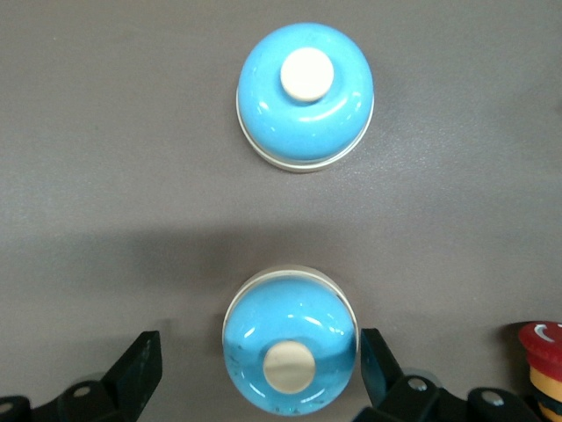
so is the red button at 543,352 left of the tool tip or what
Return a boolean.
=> False
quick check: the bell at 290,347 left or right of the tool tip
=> Right
